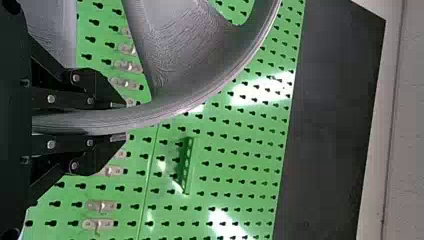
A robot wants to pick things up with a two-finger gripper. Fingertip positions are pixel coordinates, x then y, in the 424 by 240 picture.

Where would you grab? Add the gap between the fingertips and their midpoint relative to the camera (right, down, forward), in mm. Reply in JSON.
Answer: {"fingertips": [[178, 163], [199, 164]], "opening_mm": 66, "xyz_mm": [-73, 126, 654]}

